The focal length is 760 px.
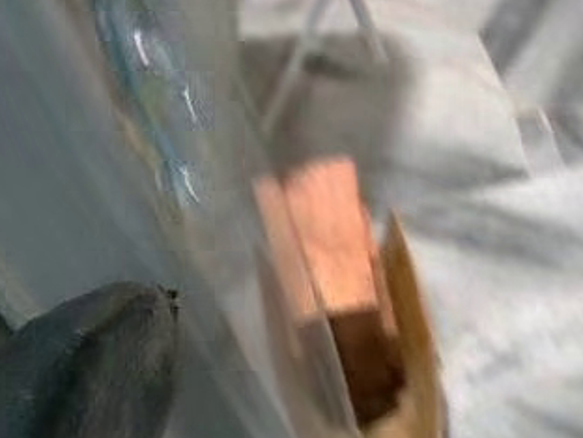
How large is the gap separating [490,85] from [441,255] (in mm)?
334

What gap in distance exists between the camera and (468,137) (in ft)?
3.585

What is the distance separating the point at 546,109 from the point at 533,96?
0.111 ft

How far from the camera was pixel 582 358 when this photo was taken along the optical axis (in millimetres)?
849

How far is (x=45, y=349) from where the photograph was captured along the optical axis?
0.075 meters

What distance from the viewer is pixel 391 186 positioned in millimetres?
1056

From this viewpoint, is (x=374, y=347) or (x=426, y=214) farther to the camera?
(x=426, y=214)

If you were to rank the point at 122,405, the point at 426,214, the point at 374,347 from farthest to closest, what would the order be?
the point at 426,214 > the point at 374,347 > the point at 122,405

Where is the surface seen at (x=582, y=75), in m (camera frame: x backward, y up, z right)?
(-1.138, 0.218, 0.445)

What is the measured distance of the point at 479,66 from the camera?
118.6 centimetres

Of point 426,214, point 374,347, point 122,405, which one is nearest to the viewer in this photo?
point 122,405

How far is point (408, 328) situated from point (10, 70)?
0.801 meters

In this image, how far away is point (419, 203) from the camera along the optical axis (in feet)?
3.382

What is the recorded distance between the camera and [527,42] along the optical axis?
3.960ft

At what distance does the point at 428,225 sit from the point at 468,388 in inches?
9.48

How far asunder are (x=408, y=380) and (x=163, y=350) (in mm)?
768

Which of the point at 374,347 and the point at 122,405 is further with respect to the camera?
the point at 374,347

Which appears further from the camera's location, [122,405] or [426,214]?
[426,214]

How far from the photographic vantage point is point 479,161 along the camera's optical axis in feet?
3.478

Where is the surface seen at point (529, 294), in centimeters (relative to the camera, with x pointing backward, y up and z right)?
(-91.2, -9.5, 29.7)

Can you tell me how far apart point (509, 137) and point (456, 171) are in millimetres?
100

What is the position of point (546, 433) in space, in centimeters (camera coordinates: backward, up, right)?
(-80.4, -23.9, 28.5)

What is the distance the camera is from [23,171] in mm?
93
